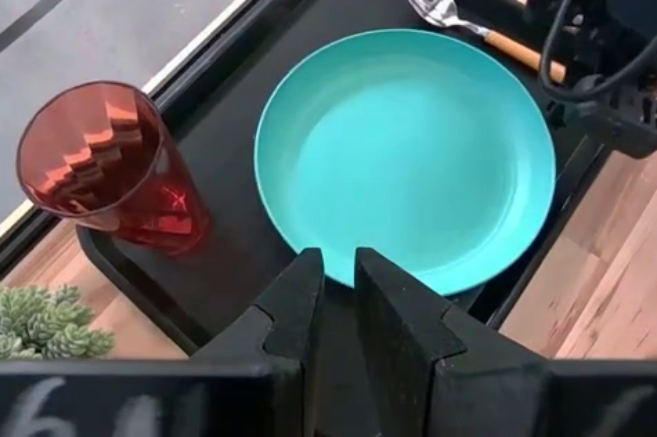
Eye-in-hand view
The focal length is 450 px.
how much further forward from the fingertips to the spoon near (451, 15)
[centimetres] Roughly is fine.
40 centimetres
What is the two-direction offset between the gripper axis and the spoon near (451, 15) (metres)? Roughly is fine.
right 0.14 metres and up 0.07 metres
